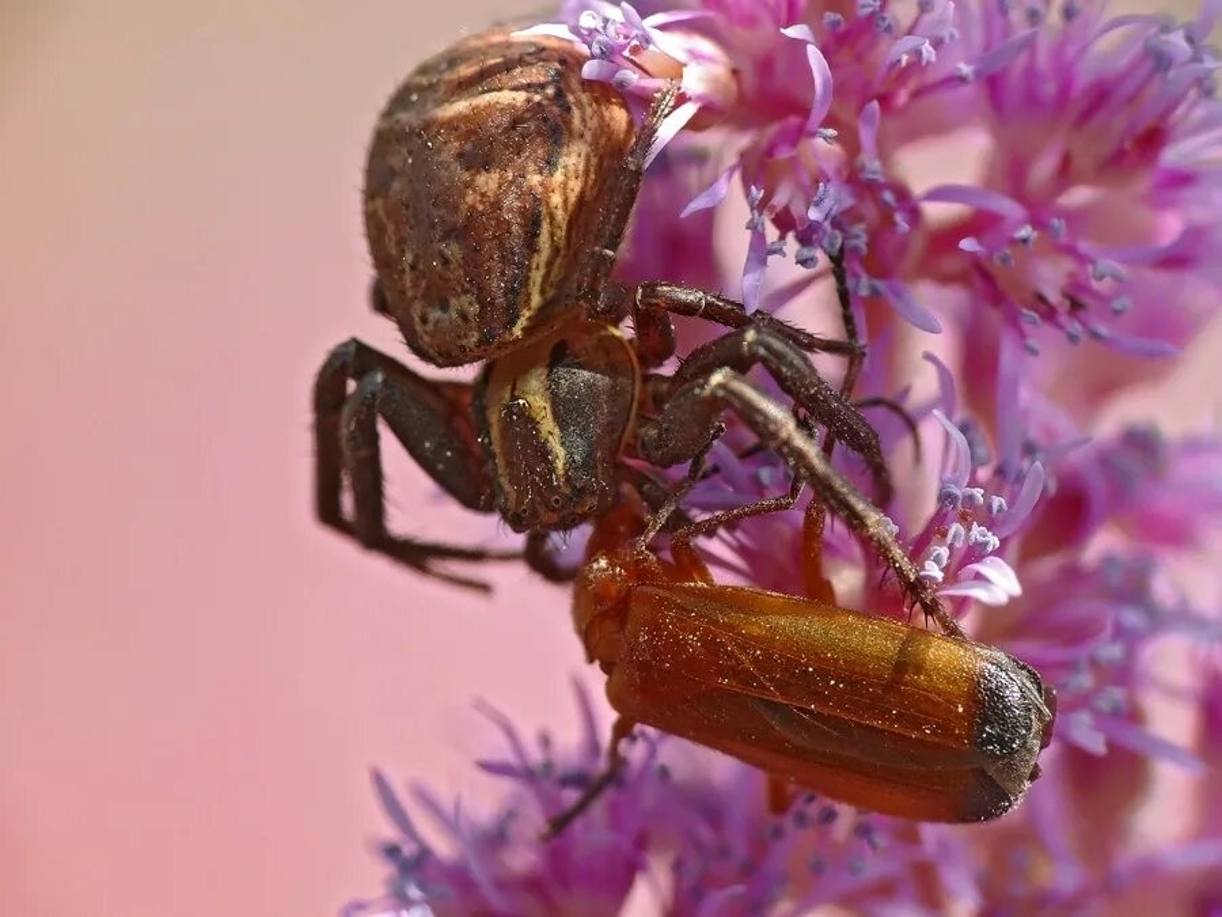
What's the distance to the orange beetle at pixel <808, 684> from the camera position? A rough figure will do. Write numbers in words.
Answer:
Thirty-nine millimetres.
